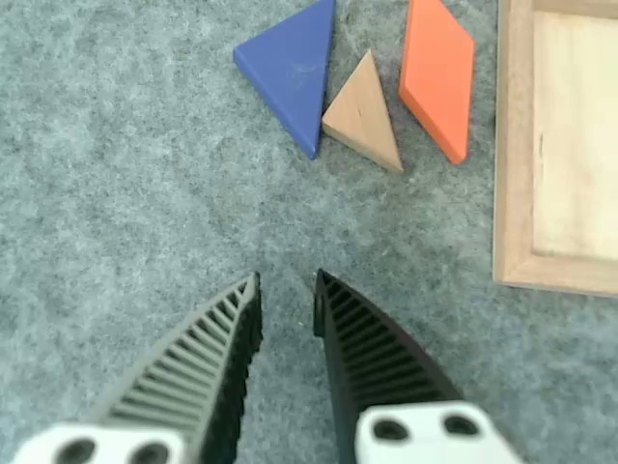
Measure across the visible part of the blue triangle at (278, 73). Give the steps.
Actual size ≈ 3.2 cm
Edge pixels: (240, 69), (326, 80)
Size in pixels = √((326 - 240)² + (80 - 69)²) = 87 px
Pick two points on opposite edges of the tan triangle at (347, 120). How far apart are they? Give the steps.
Actual size ≈ 2.4 cm
Edge pixels: (323, 127), (387, 110)
Size in pixels = √((387 - 323)² + (127 - 110)²) = 66 px
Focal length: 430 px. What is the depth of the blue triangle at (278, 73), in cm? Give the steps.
Distance from the camera = focal length · actual size / size in pixels = 430 · 3.2 / 87 = 15.8 cm
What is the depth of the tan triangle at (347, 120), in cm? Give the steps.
Distance from the camera = focal length · actual size / size in pixels = 430 · 2.4 / 66 = 15.6 cm
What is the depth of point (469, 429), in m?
0.077
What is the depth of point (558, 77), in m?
0.168
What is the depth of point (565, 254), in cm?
15.3
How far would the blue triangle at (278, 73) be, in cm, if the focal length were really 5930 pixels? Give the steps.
Distance from the camera = focal length · actual size / size in pixels = 5930 · 3.2 / 87 = 218.1 cm
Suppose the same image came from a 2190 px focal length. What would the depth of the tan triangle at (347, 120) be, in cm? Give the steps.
Distance from the camera = focal length · actual size / size in pixels = 2190 · 2.4 / 66 = 79.6 cm
